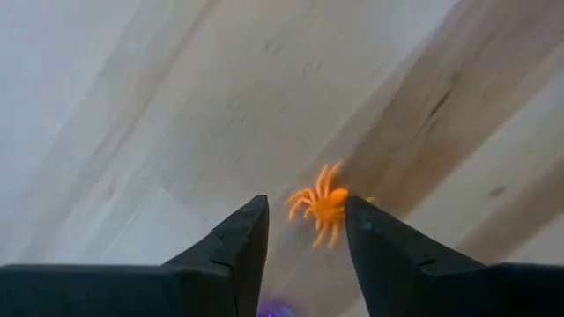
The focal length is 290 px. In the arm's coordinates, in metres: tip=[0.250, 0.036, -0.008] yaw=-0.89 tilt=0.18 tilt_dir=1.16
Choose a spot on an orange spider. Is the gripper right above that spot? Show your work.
Orange spider: pixel (322, 204)
Where the gripper would land: (310, 204)
Gap right in the picture ≈ 0.004 m
Gap up in the picture ≈ 0.000 m
Picture right, in the arm's axes = (cos(yaw), sin(yaw)) = (cos(-0.89), sin(-0.89)) = (0.629, -0.777)
Picture up, in the arm's axes = (-sin(yaw), cos(yaw)) = (0.777, 0.629)
Move = gap right × picture right + gap up × picture up = 0.004 × (0.629, -0.777) + 0.000 × (0.777, 0.629) = (0.003, -0.003) m
Target = tip + move = (0.250, 0.036) + (0.003, -0.003) = (0.253, 0.033) m
Length of the move = √(0.003² + (-0.003)²) = 0.004 m
Lined up (within 0.02 m)? 0.004 < 0.02, so yes
